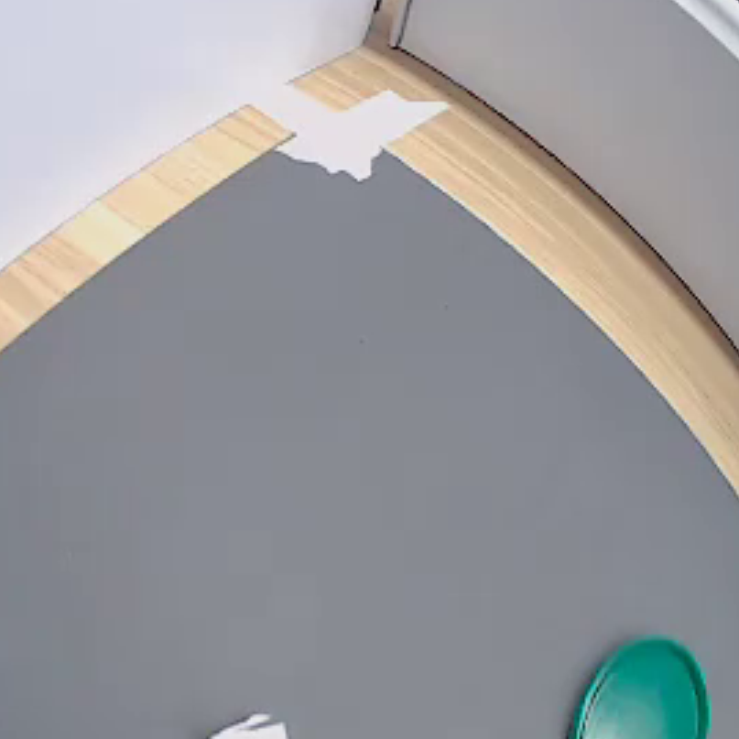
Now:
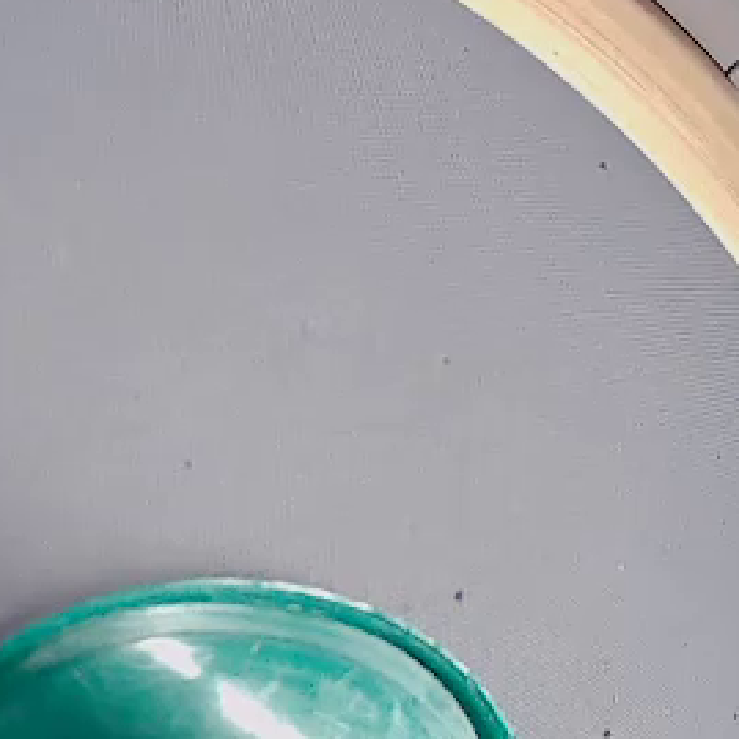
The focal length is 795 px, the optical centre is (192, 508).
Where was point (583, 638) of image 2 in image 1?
[716, 658]
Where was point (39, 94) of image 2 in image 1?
[607, 484]
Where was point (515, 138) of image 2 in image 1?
[707, 504]
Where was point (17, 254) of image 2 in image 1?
[610, 545]
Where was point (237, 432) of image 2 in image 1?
[654, 601]
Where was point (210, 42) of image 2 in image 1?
[642, 468]
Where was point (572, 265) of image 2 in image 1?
[717, 548]
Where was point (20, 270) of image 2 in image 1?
[612, 551]
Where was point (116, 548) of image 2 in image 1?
[634, 630]
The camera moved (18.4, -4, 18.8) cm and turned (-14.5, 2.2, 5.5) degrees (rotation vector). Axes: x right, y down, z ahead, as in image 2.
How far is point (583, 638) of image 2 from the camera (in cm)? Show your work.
In image 1: (716, 658)
Lens distortion: too large to triangulate
Depth by eye ~ 9.2 cm
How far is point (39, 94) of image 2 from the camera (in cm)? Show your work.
In image 1: (607, 484)
Lens distortion: too large to triangulate
Depth by eye ~ 9.3 cm
